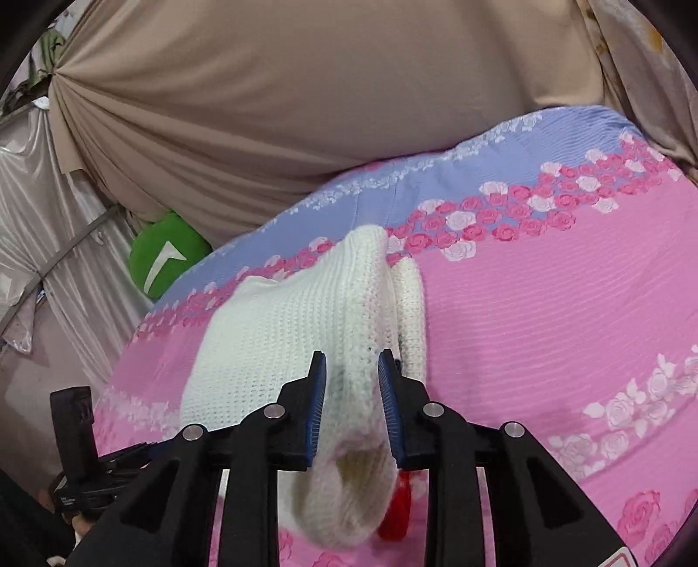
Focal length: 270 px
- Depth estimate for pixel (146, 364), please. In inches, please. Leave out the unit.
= 18.9
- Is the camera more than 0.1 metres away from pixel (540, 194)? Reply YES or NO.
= YES
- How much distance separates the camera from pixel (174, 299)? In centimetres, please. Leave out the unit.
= 65.9
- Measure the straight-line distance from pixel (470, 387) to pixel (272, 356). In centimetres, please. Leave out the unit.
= 13.9
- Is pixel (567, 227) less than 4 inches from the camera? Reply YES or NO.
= NO
